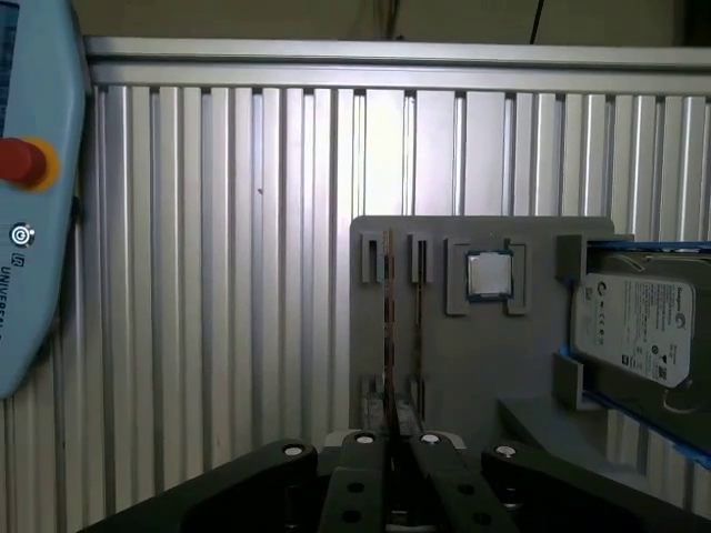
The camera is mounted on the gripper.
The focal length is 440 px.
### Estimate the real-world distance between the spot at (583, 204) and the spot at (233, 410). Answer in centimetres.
roughly 32.3 centimetres

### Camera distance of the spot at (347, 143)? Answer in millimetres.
roughly 340 millimetres

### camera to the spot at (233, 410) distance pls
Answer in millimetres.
roughly 351 millimetres

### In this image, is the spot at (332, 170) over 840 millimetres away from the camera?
no

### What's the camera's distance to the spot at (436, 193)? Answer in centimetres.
roughly 34.2 centimetres

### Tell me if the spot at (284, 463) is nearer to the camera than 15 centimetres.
yes

